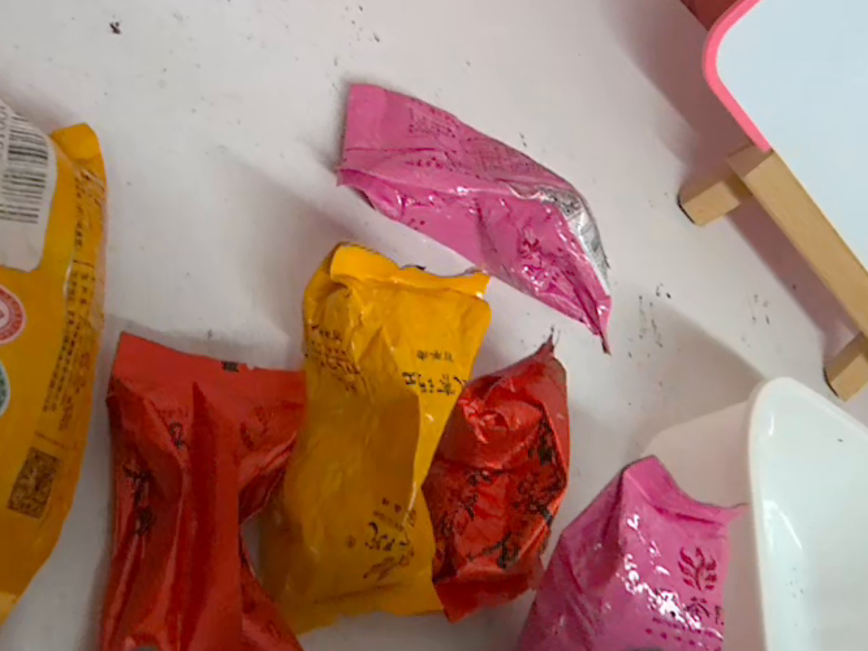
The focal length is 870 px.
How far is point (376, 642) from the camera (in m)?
0.27
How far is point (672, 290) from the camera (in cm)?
45.2
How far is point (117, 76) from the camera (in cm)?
27.1
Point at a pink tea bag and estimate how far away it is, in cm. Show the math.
Location: (432, 172)
Edges: (346, 119), (605, 275)
Size in pixels = √((605 - 346)² + (275 - 119)²) = 302 px
Actual size ≈ 11.0 cm
Distance from the camera = focal length × actual size / size in pixels = 870 × 11.0 / 302 = 31.7 cm
